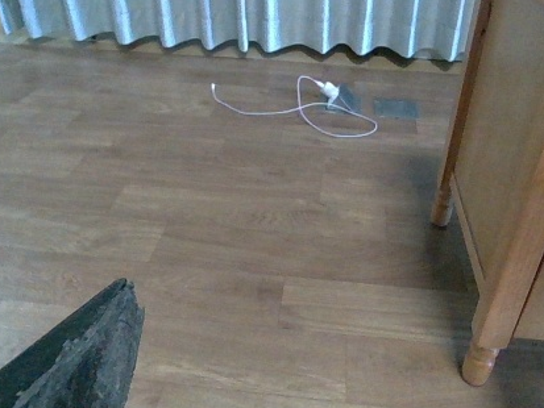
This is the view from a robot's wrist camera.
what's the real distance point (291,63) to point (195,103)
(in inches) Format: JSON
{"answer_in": 15.8}
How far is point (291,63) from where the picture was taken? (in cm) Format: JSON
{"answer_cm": 164.1}
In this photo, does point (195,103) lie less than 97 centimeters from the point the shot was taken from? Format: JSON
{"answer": false}
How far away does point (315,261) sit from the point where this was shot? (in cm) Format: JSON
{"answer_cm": 90.8}
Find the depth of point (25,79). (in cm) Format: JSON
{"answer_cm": 149.2}
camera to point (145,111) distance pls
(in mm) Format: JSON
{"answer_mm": 1347}
